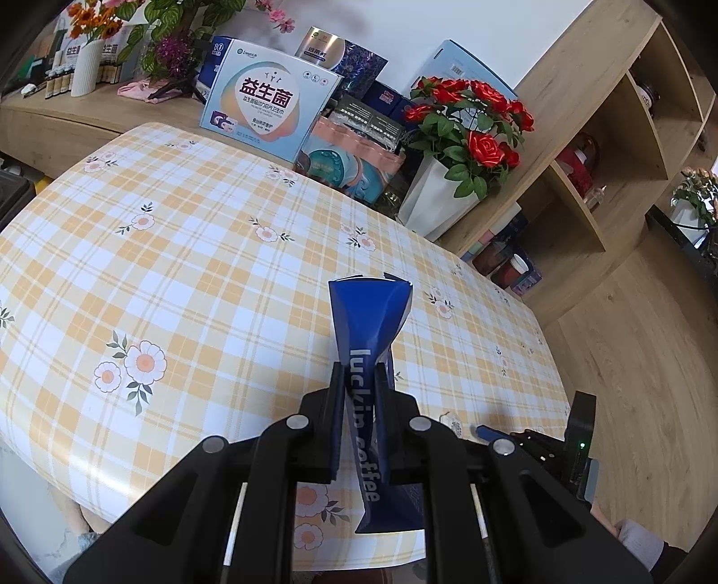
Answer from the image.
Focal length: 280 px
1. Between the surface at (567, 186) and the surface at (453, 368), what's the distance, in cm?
52.2
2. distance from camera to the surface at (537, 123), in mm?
481
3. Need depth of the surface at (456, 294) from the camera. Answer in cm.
53.6
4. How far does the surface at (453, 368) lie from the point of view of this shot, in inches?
15.2
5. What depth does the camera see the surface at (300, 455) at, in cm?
6.8
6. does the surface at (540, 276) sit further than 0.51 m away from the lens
yep
